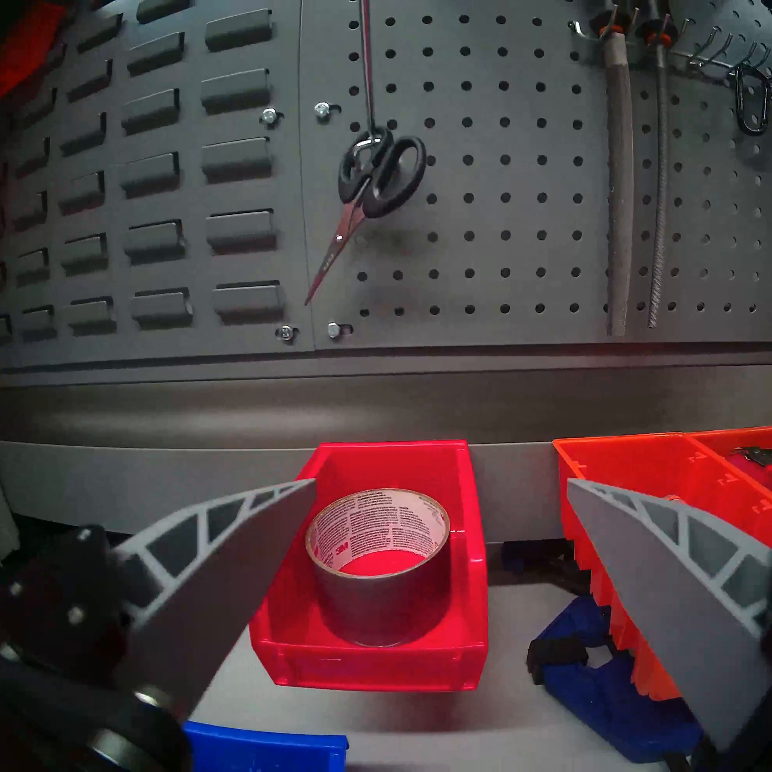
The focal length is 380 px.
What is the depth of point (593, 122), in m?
0.239
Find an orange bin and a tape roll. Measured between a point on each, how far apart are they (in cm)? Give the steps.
Orange bin: at (685, 467), depth ≈ 24.6 cm
Tape roll: at (381, 596), depth ≈ 17.4 cm
Gap across the image ≈ 20.2 cm
Depth gap = 24.6 - 17.4 = 7.2 cm
Total distance = sqrt(gap across the image^2 + depth gap^2) = sqrt(20.2^2 + 7.2^2) = 21.4 cm
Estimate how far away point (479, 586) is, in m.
0.154
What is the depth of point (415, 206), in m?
0.253
